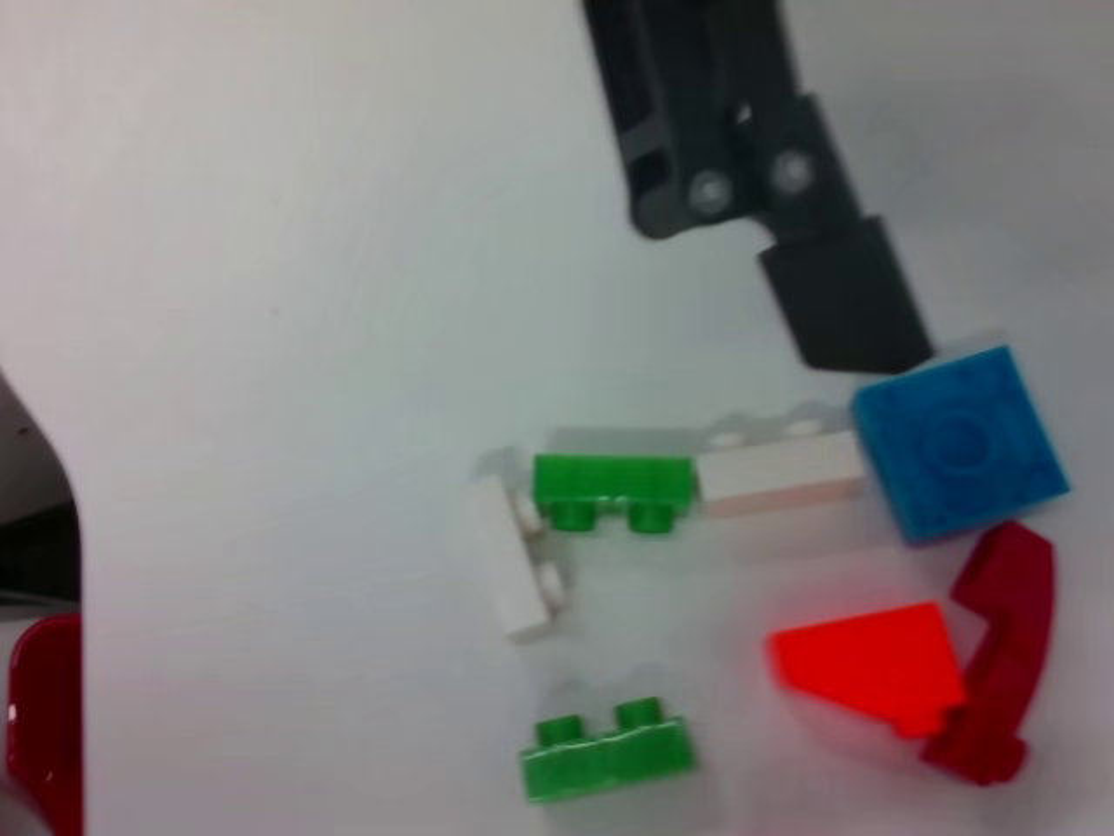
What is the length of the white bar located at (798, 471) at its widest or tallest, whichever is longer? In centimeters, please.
Looks like 3.2 centimeters.

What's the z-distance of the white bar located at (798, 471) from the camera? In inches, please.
Somewhere near 8.1 inches.

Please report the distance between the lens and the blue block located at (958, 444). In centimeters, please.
Maybe 21.0 centimeters.

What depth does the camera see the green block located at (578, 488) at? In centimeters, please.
Somewhere near 20.9 centimeters.

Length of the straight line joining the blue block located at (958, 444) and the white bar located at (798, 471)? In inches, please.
The distance is about 1.3 inches.

